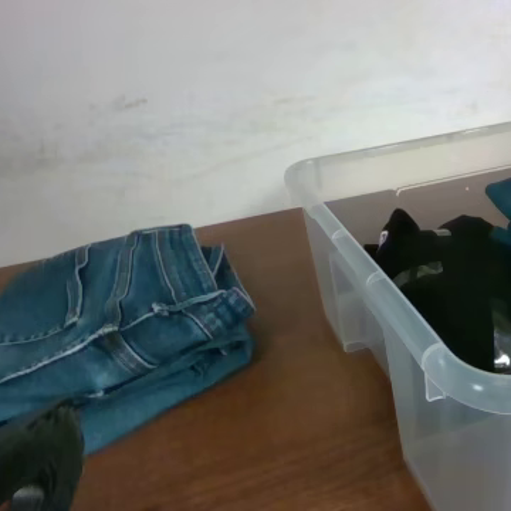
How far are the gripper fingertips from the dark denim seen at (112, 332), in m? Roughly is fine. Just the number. 0.27
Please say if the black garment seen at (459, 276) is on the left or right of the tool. right
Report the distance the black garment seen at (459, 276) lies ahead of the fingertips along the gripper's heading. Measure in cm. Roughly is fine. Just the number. 22
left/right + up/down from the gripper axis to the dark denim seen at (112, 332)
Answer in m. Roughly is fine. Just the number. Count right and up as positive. [-0.14, -0.12]
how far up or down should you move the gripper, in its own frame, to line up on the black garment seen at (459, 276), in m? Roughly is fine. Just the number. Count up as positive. -0.09
